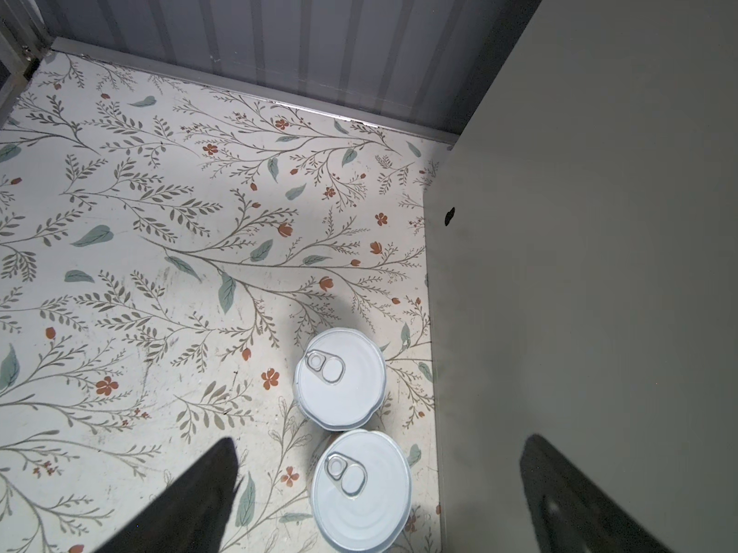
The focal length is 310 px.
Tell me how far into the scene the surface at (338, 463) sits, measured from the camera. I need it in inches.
9.0 inches.
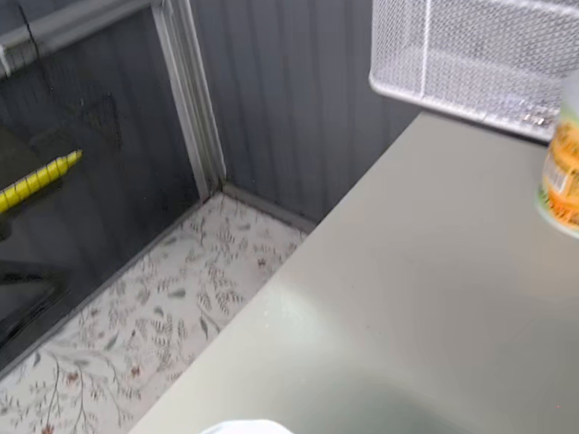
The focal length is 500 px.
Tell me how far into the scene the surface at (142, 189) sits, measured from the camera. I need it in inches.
35.8 inches.
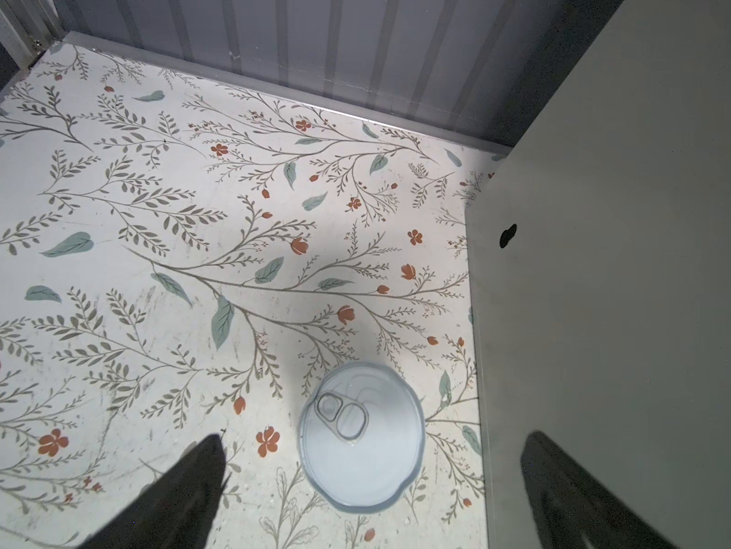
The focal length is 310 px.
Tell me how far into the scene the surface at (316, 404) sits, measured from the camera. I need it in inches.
7.0 inches.
